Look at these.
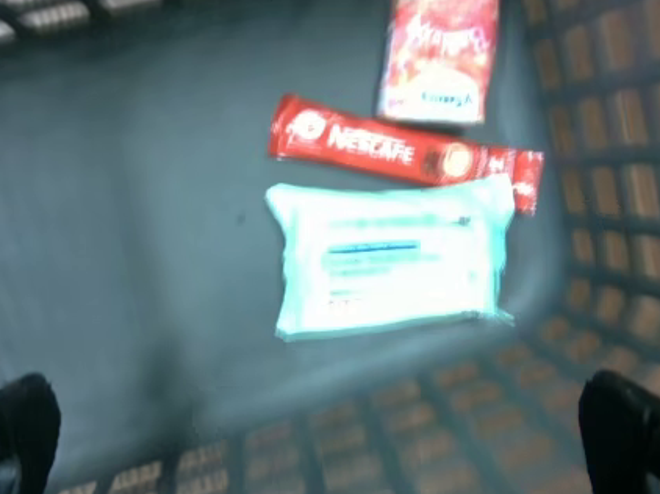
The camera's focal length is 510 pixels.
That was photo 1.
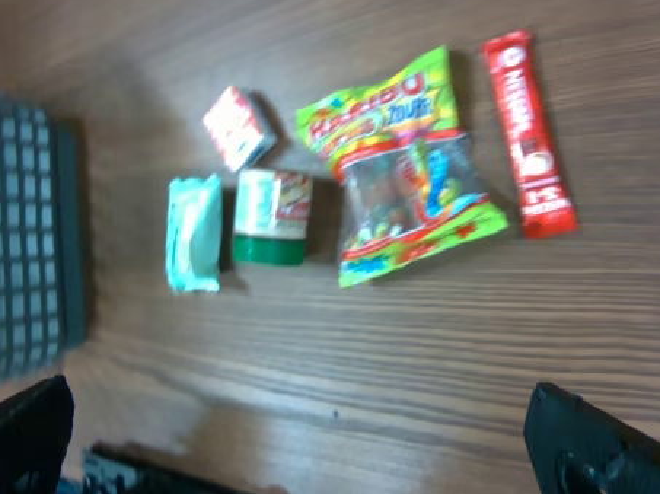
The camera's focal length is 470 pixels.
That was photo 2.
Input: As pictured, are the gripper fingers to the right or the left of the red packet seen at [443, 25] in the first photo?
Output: left
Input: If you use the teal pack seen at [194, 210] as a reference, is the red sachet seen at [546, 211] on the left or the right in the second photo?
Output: right
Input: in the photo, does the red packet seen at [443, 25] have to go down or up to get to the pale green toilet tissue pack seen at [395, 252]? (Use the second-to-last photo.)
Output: down
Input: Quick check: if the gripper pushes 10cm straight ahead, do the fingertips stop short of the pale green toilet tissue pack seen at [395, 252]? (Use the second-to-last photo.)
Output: yes
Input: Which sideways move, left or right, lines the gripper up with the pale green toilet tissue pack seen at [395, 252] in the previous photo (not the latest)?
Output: right
